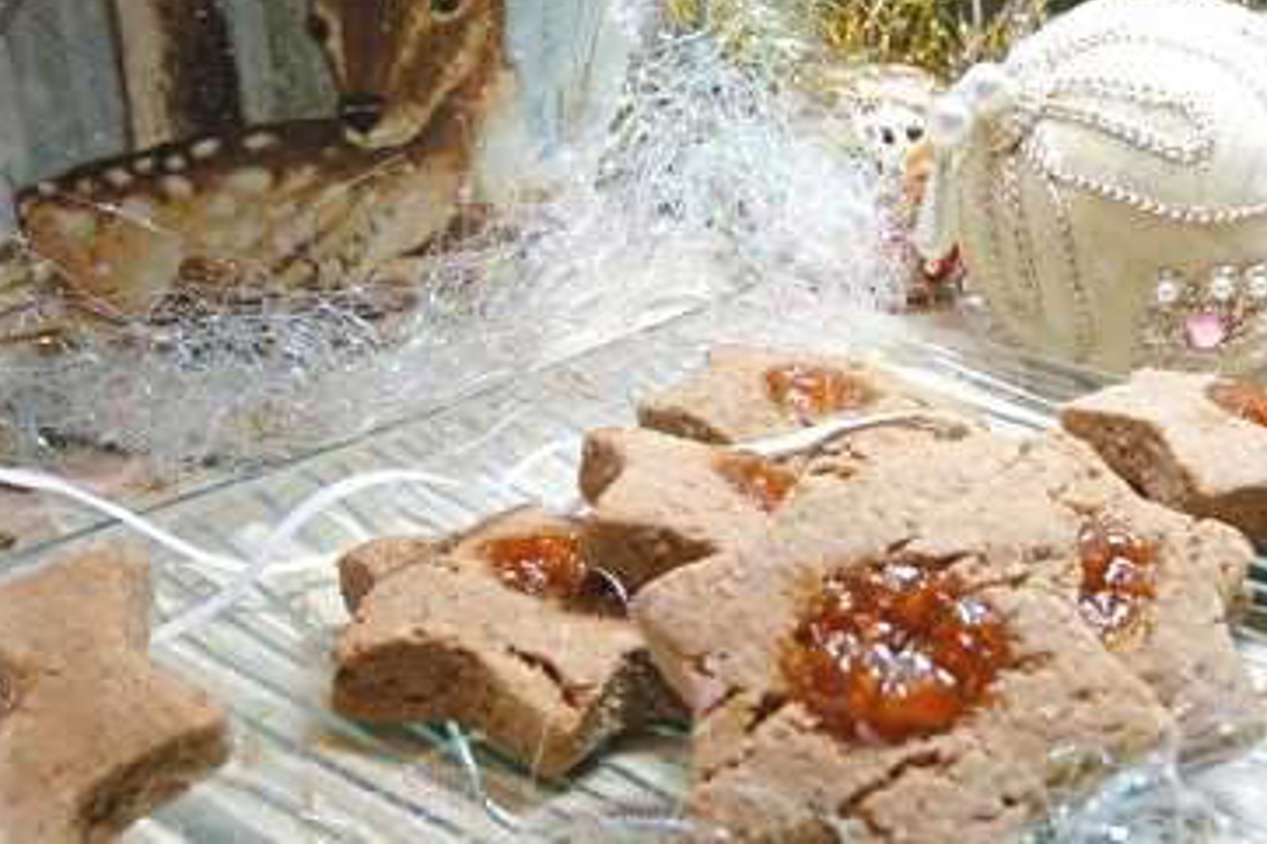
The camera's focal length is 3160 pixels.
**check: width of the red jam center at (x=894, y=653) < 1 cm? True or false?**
False

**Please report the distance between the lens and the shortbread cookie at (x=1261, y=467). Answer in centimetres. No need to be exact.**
The depth is 43 cm.

